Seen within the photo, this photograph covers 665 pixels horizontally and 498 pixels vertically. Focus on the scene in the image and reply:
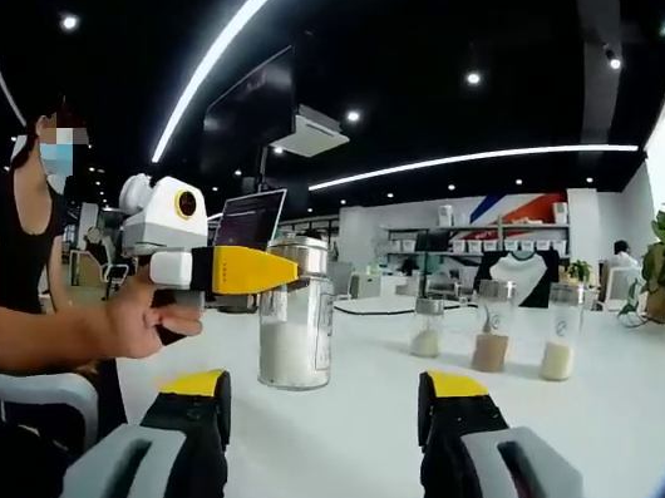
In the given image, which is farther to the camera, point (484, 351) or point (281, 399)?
point (484, 351)

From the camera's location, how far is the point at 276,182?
2.091 m

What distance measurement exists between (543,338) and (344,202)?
19.534ft

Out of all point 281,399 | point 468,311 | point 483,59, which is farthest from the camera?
point 483,59

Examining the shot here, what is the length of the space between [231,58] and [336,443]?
3.288 m

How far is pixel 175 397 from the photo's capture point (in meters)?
0.073

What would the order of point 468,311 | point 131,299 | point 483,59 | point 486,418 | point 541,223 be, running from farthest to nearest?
1. point 541,223
2. point 483,59
3. point 468,311
4. point 131,299
5. point 486,418

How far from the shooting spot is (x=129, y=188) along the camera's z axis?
0.174 meters

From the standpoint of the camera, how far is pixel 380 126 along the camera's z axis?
360.9 cm

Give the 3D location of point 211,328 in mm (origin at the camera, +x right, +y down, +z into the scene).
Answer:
(-220, 143, 433)

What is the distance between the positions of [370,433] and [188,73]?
3538 mm

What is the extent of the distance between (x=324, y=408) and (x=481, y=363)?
0.218 m

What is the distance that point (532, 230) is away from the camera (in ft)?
12.504

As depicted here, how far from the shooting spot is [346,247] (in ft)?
20.271

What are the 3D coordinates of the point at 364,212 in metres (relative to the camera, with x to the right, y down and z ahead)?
(0.760, -0.866, 6.254)

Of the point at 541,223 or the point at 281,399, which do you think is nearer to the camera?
the point at 281,399

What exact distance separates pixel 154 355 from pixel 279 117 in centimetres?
68.8

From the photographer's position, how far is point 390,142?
4017mm

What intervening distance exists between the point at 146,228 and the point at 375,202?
240.30 inches

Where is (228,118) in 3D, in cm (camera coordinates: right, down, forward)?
(-39.8, -51.2, 89.0)

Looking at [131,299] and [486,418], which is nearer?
[486,418]

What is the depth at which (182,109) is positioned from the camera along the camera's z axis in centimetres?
240.9

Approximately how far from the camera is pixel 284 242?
0.490 feet
